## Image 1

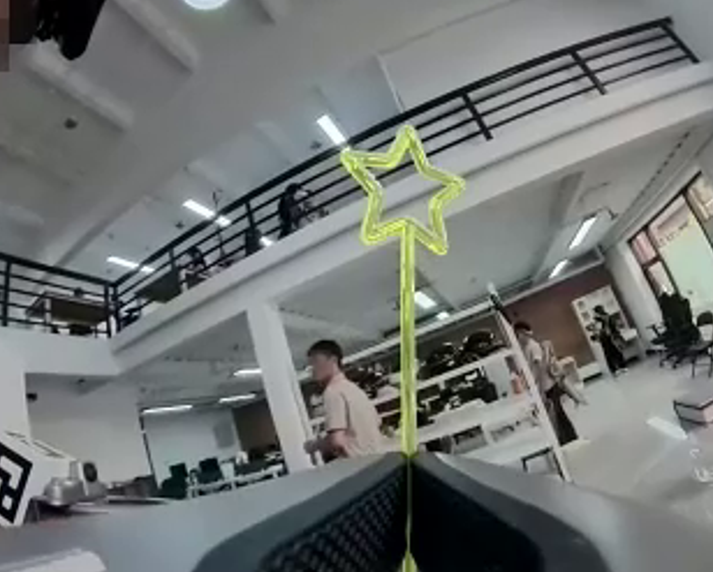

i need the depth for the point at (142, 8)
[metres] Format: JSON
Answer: {"answer_m": 3.38}
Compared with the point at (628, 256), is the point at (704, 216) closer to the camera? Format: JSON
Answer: {"answer": true}
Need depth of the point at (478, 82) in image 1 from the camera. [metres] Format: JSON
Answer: {"answer_m": 3.11}
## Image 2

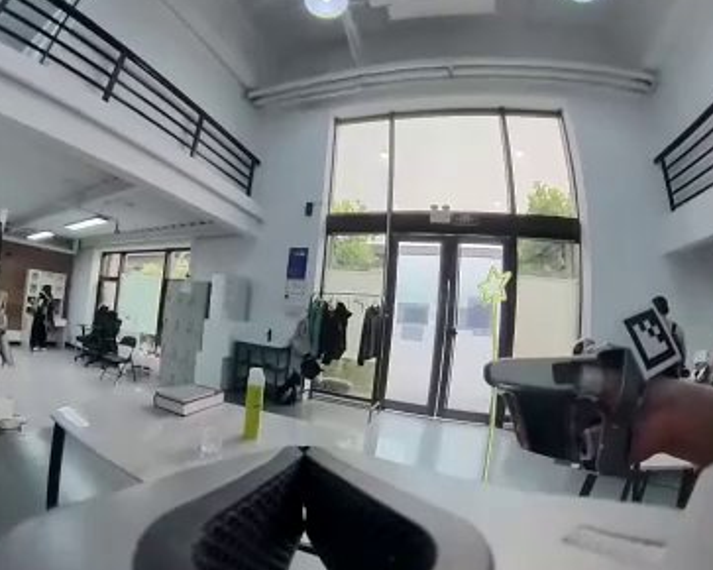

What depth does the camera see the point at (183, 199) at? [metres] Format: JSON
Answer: {"answer_m": 2.88}
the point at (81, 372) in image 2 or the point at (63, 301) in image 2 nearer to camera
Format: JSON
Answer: {"answer": "point at (81, 372) in image 2"}
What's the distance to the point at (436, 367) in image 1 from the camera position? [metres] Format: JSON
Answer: {"answer_m": 2.88}
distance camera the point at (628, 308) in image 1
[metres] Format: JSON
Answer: {"answer_m": 4.95}
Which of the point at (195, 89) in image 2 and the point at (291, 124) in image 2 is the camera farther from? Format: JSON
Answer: {"answer": "point at (291, 124) in image 2"}
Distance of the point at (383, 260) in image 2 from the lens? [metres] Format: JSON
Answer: {"answer_m": 4.16}
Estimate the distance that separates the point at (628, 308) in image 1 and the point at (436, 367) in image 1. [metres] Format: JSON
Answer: {"answer_m": 4.52}
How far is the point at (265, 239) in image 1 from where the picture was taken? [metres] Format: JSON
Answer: {"answer_m": 4.06}
